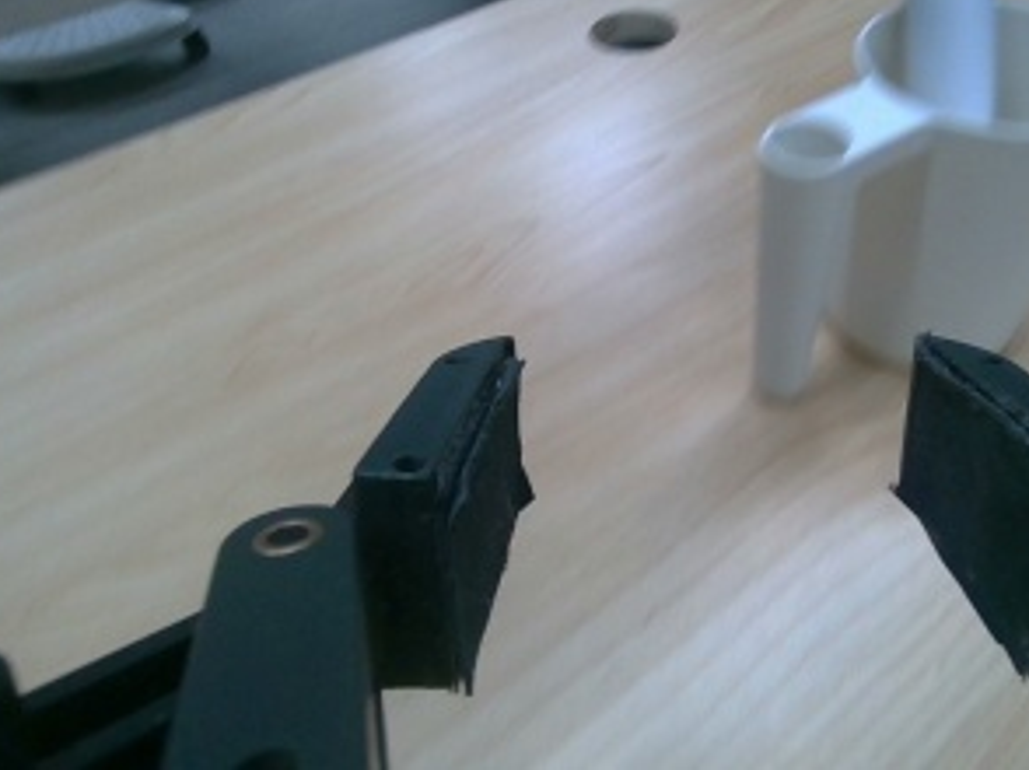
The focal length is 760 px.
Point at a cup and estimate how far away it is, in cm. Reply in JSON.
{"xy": [957, 194], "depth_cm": 20.8}
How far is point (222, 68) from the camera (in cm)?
155.5
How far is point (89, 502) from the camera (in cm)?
23.5
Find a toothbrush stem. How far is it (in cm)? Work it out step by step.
Position in the image: (950, 19)
Opposite edges: (904, 26), (995, 26)
Span in pixels = 995 - 904 = 91 px
True span ≈ 2.4 cm
Distance from the camera = focal length × true span / span in pixels = 760 × 2.4 / 91 = 20.0 cm
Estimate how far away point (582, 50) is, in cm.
41.1
